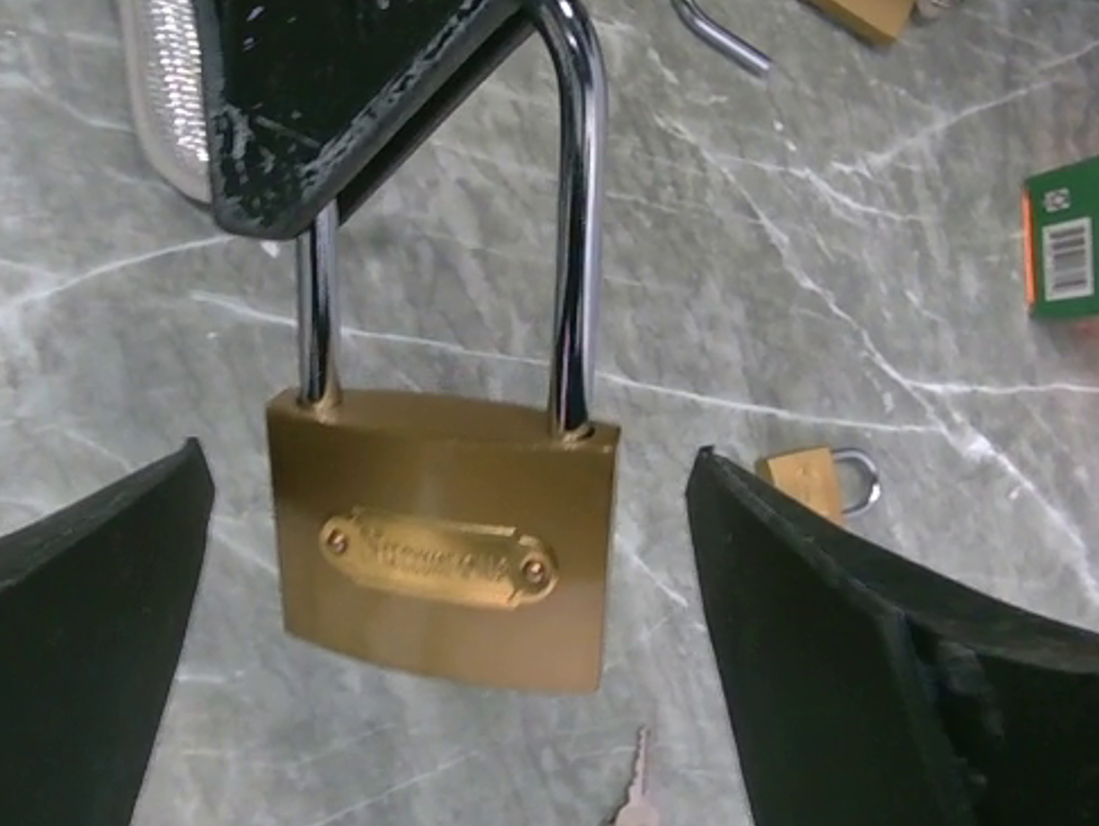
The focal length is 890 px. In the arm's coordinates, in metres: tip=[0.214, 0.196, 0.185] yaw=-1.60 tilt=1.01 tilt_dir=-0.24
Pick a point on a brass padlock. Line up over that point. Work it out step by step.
Brass padlock: pixel (442, 519)
Spot straight below the gripper: (443, 476)
Gap right in the picture ≈ -0.004 m
Gap up in the picture ≈ -0.006 m
Picture right, in the arm's axes = (cos(yaw), sin(yaw)) = (cos(-1.60), sin(-1.60)) = (-0.029, -1.000)
Picture up, in the arm's axes = (-sin(yaw), cos(yaw)) = (1.000, -0.029)
Move = gap right × picture right + gap up × picture up = -0.004 × (-0.029, -1.000) + (-0.006) × (1.000, -0.029) = (-0.006, 0.004) m
Target = tip + move = (0.214, 0.196) + (-0.006, 0.004) = (0.208, 0.200) m
Length of the move = √((-0.006)² + 0.004²) = 0.007 m
Lined up before moving (within 0.02 m)? 0.007 < 0.02, so yes
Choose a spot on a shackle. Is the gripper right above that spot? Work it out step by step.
Shackle: pixel (566, 30)
Spot straight below the gripper: (443, 476)
Gap right in the picture ≈ 0.004 m
Gap up in the picture ≈ 0.058 m
Picture right, in the arm's axes = (cos(yaw), sin(yaw)) = (cos(-1.60), sin(-1.60)) = (-0.029, -1.000)
Picture up, in the arm's axes = (-sin(yaw), cos(yaw)) = (1.000, -0.029)
Move = gap right × picture right + gap up × picture up = 0.004 × (-0.029, -1.000) + 0.058 × (1.000, -0.029) = (0.058, -0.006) m
Target = tip + move = (0.214, 0.196) + (0.058, -0.006) = (0.272, 0.190) m
Length of the move = √(0.058² + (-0.006)²) = 0.058 m
Lined up (within 0.02 m)? 0.058 ≥ 0.02, so no
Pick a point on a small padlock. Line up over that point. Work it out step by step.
Small padlock: pixel (803, 474)
Spot straight below the gripper: (443, 476)
Gap right in the picture ≈ 0.199 m
Gap up in the picture ≈ -0.004 m
Picture right, in the arm's axes = (cos(yaw), sin(yaw)) = (cos(-1.60), sin(-1.60)) = (-0.029, -1.000)
Picture up, in the arm's axes = (-sin(yaw), cos(yaw)) = (1.000, -0.029)
Move = gap right × picture right + gap up × picture up = 0.199 × (-0.029, -1.000) + (-0.004) × (1.000, -0.029) = (-0.010, -0.199) m
Target = tip + move = (0.214, 0.196) + (-0.010, -0.199) = (0.204, -0.003) m
Length of the move = √((-0.010)² + (-0.199)²) = 0.199 m
Lined up before moving (within 0.02 m)? 0.199 ≥ 0.02, so no
